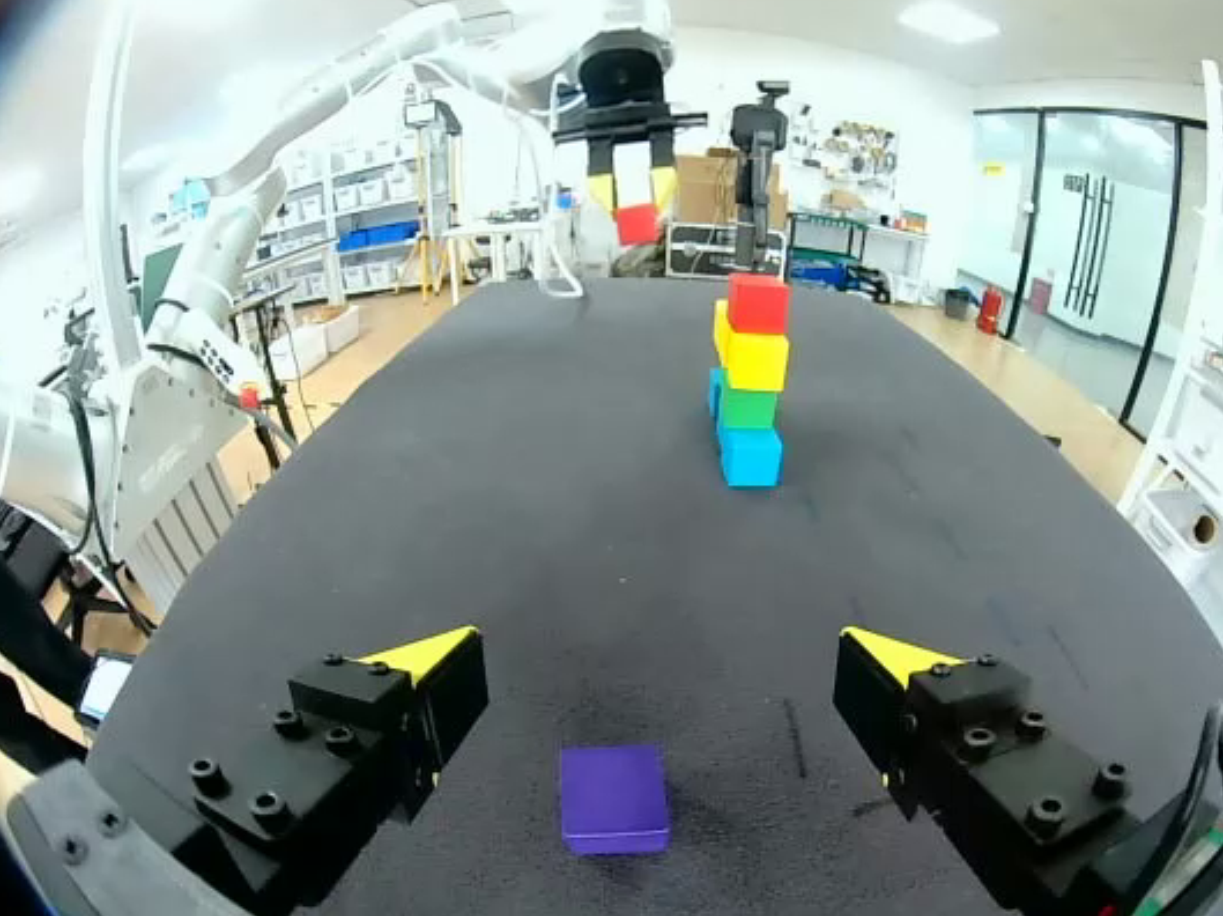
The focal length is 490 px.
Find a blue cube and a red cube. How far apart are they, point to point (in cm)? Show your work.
Blue cube: at (747, 447), depth ≈ 28.6 cm
Red cube: at (759, 297), depth ≈ 26.3 cm
Difference across the image ≈ 8.5 cm
Depth difference = 28.6 - 26.3 = 2.3 cm
Total distance = √(difference across the image² + depth difference²) = √(8.5² + 2.3²) = 8.8 cm
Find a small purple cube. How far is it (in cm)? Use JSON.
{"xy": [613, 803], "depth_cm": 11.2}
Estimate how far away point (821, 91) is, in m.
3.38
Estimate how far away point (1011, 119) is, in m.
2.94
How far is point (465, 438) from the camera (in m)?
0.33
